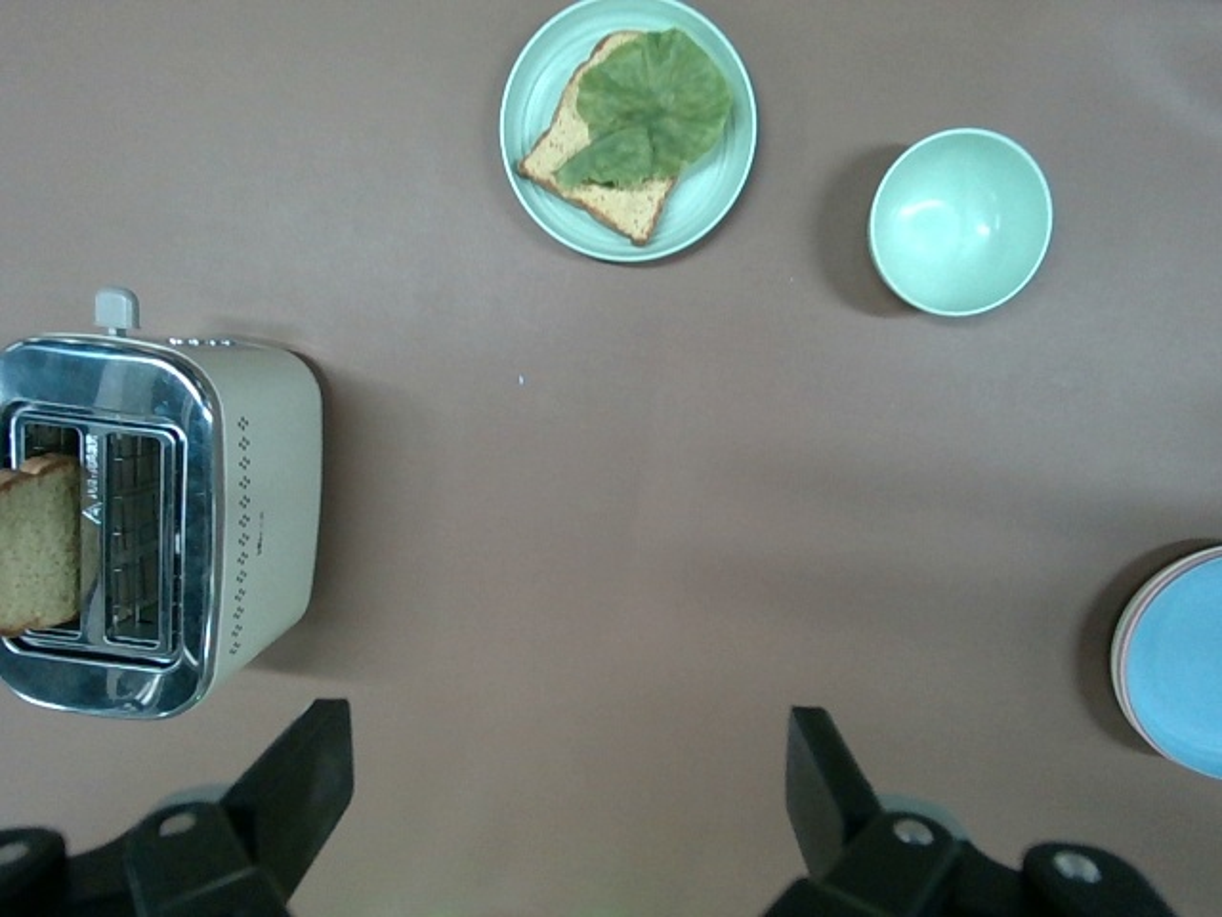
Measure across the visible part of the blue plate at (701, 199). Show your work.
Actual size ≈ 20.1 cm
Edges: (501, 130), (757, 130)
Apparent size = 757 - 501 = 256 px
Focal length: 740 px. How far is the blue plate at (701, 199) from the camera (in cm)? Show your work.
Depth = focal length · actual size / apparent size = 740 · 20.1 / 256 = 58.1 cm
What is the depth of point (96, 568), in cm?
47.7
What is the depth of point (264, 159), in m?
0.60
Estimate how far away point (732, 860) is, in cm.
68.4
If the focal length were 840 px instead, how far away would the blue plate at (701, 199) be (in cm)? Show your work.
Depth = focal length · actual size / apparent size = 840 · 20.1 / 256 = 66.0 cm
